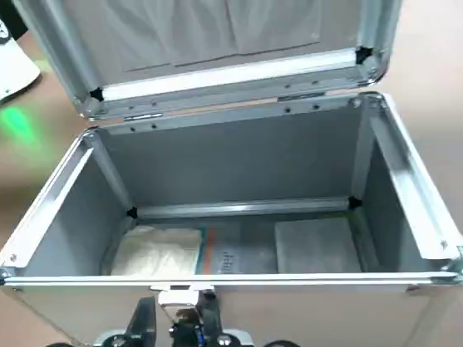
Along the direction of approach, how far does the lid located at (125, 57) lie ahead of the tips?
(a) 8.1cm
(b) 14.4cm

b

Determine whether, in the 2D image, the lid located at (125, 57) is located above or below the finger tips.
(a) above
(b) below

a

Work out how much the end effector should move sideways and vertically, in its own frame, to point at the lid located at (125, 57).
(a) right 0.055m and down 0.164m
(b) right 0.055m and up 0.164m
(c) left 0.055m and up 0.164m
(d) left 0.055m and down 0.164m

c

